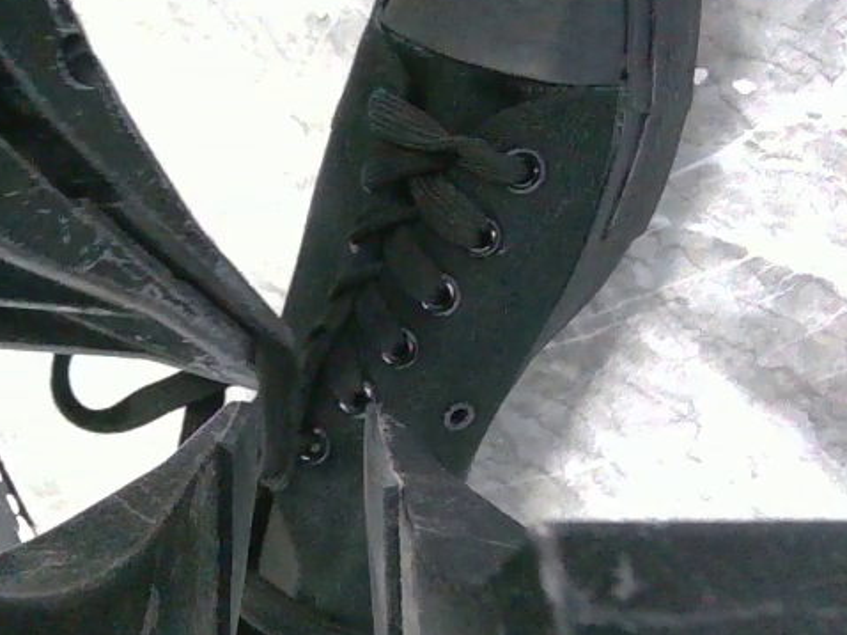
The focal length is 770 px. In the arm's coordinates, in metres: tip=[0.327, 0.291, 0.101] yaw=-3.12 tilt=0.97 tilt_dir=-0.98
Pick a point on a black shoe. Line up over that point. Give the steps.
Black shoe: pixel (516, 98)
Where the gripper would land: (425, 389)
Gap right in the image: about 0.019 m
Gap up in the image: about 0.065 m
Image right, in the arm's axes = (cos(yaw), sin(yaw)) = (cos(-3.12), sin(-3.12)) = (-1.000, -0.022)
Image up, in the arm's axes = (-sin(yaw), cos(yaw)) = (0.022, -1.000)
Move = gap right * image right + gap up * image up = 0.019 * (-1.000, -0.022) + 0.065 * (0.022, -1.000) = (-0.018, -0.065) m
New position = tip + move = (0.327, 0.291) + (-0.018, -0.065) = (0.309, 0.226) m
Length of the move = sqrt((-0.018)^2 + (-0.065)^2) = 0.067 m
Lined up already (within 0.02 m)? 0.067 >= 0.02, so no
